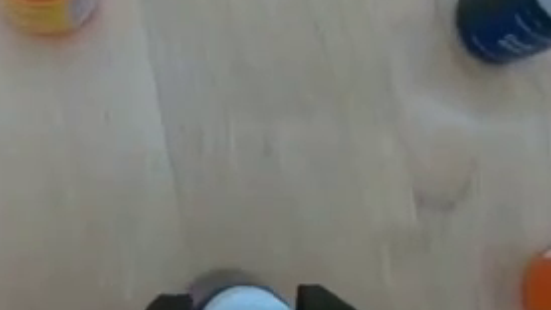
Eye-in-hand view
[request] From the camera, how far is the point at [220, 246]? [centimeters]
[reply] 12.9
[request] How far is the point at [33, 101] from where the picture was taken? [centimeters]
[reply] 12.2
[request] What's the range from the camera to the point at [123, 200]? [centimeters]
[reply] 12.5
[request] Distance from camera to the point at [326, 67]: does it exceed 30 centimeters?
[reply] No
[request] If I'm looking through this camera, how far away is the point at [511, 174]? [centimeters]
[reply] 14.9
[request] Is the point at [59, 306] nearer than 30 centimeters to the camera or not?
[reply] Yes
